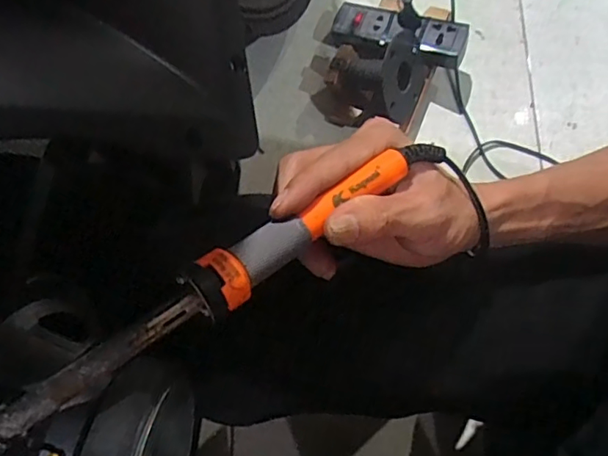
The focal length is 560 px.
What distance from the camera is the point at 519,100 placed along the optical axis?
0.74 meters

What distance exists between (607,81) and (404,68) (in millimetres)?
301

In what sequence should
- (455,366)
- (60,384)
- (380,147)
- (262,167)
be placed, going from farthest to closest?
(262,167)
(455,366)
(380,147)
(60,384)

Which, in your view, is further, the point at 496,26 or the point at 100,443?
the point at 496,26

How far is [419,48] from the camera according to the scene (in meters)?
0.70

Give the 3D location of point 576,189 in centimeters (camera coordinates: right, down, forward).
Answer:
(17.4, -2.5, 35.4)

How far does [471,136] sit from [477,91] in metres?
0.07

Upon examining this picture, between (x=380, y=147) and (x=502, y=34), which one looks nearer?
(x=380, y=147)

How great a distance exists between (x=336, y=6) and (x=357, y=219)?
630mm

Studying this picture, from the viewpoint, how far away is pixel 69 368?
8.19 inches

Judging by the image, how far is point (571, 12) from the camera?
2.595ft

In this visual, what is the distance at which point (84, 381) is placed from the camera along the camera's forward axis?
208 millimetres

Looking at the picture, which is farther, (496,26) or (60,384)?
(496,26)

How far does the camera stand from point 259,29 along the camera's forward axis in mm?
640

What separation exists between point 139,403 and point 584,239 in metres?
0.30

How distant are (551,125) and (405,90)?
212mm

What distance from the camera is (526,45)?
77.9 cm

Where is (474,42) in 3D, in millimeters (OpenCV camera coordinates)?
(237, -258, 773)

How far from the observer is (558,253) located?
15.43 inches

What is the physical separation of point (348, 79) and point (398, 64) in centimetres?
6.6

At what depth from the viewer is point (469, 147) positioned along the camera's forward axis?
2.391 ft

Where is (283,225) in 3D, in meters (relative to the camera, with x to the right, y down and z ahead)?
(-0.009, -0.001, 0.246)

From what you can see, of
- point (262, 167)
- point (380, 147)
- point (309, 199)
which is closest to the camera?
point (309, 199)
